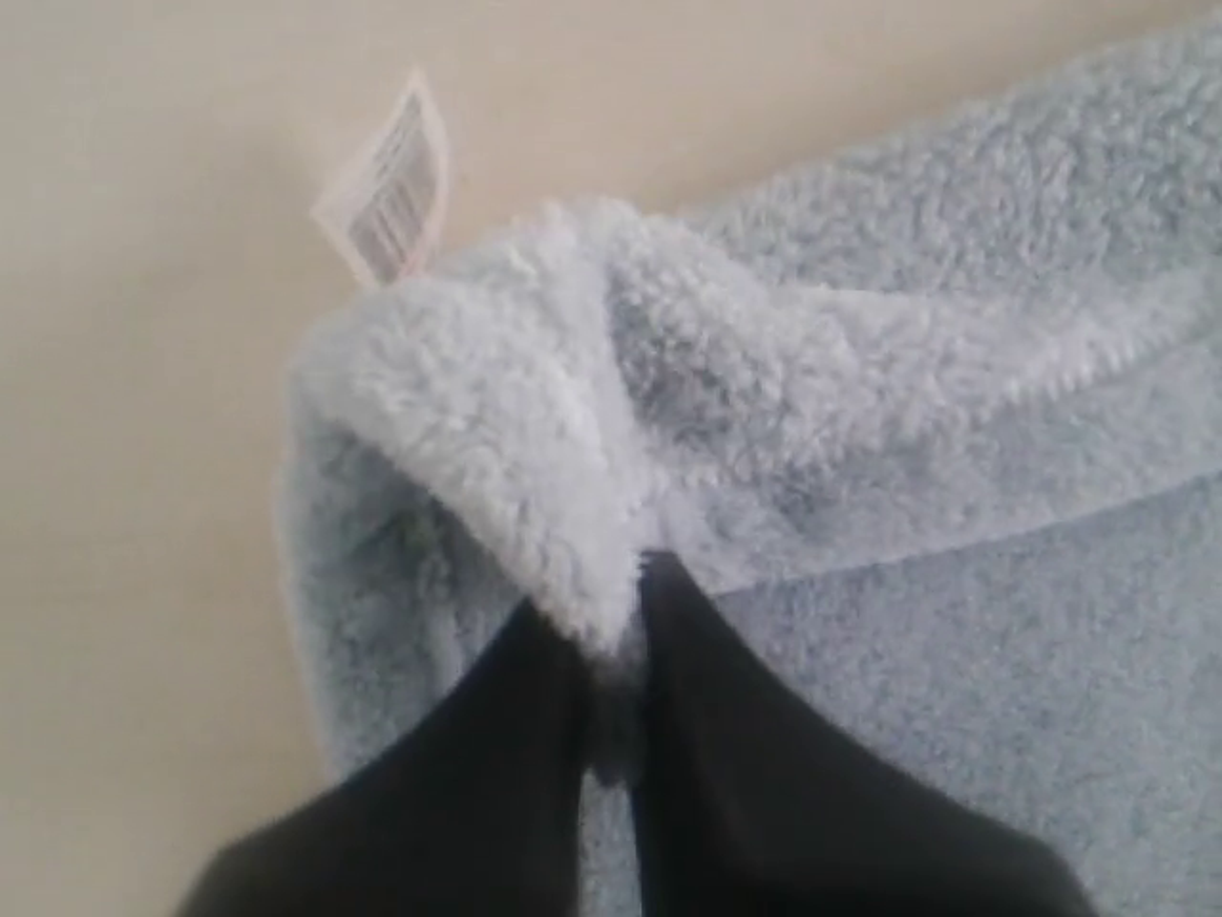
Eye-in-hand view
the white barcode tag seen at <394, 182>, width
Roughly 17 mm.
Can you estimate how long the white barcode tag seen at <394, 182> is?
Roughly 27 mm.
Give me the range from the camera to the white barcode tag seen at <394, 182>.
Roughly 149 mm.
